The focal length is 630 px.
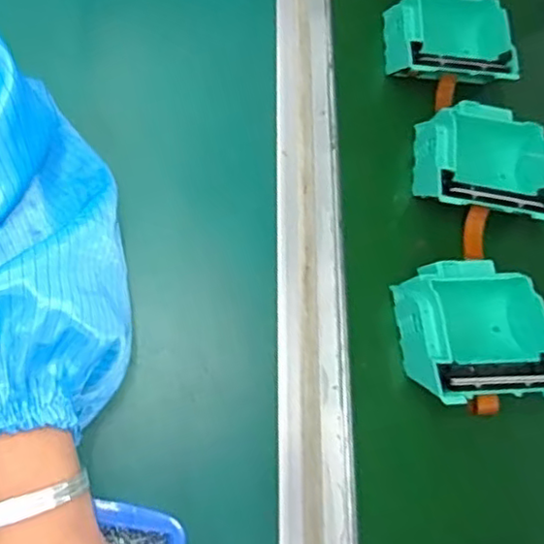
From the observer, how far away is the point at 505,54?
441mm

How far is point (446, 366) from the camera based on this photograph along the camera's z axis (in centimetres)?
37.1

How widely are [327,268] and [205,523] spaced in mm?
161

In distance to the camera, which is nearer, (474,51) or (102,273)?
(102,273)

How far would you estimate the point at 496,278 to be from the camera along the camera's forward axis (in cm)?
39.7

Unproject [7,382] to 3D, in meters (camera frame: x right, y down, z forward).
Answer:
(-0.110, 0.046, 0.251)

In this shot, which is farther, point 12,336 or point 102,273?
point 102,273

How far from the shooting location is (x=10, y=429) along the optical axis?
255 millimetres

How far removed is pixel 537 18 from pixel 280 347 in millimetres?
337

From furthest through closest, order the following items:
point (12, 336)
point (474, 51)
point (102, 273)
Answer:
point (474, 51) > point (102, 273) > point (12, 336)

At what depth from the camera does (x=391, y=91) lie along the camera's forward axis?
0.457m

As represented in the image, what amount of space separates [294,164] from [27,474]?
0.828ft

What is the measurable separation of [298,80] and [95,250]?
0.709ft

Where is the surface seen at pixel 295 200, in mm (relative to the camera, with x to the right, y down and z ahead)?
(13, -48, 410)

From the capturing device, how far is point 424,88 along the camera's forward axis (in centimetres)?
45.9

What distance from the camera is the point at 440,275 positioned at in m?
0.391

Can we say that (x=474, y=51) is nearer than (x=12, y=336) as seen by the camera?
No

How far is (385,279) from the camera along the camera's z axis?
1.367 feet

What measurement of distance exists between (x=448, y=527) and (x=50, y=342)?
0.822 ft

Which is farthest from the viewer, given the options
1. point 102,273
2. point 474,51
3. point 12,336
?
point 474,51

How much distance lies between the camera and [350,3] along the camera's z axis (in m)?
0.478

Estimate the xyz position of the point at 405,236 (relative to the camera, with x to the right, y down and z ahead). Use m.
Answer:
(0.083, -0.026, 0.428)

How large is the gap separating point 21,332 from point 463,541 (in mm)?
273
